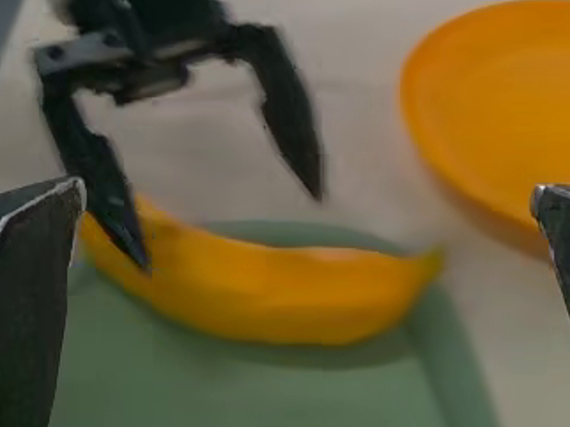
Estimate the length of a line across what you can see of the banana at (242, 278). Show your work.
True span ≈ 13.7 cm
Endpoints: (86, 252), (409, 307)
Span in the image = sqrt((409 - 86)^2 + (307 - 252)^2) = 328 px
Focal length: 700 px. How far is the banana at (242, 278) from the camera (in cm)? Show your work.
Depth = focal length * true span / span in the image = 700 * 13.7 / 328 = 29.2 cm
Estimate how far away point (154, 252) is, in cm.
28.2
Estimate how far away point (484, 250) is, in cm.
31.1
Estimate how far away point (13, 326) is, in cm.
7.3
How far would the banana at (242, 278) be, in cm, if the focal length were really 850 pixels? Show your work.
Depth = focal length * true span / span in the image = 850 * 13.7 / 328 = 35.5 cm
